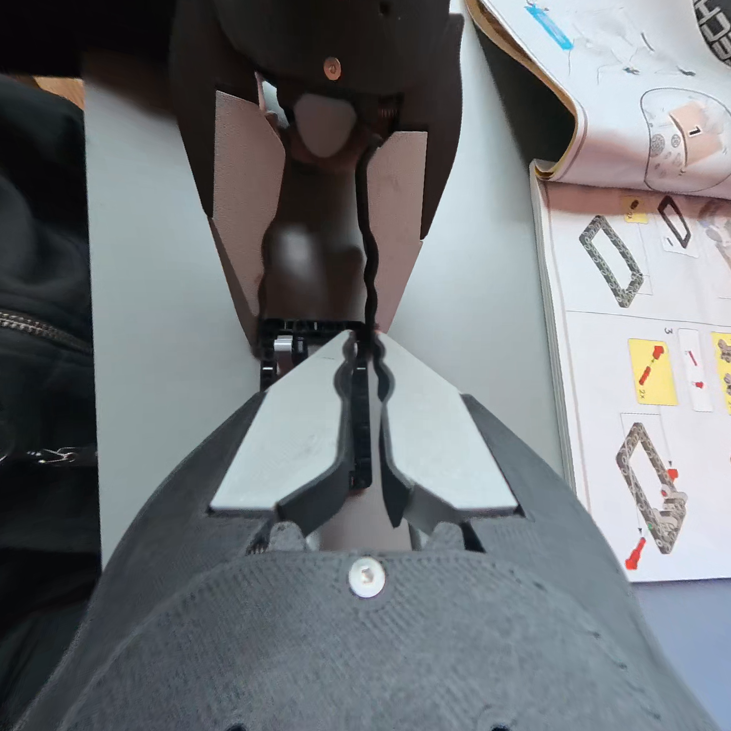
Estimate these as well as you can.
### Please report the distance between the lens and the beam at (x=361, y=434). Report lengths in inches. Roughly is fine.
6 inches

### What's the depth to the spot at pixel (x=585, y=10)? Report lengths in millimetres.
263 millimetres

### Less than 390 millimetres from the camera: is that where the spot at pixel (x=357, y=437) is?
yep

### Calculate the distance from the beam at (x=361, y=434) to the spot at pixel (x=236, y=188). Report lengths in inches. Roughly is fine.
5 inches

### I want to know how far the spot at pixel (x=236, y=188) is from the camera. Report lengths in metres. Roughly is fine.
0.12 metres

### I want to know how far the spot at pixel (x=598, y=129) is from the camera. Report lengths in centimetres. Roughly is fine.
18 centimetres

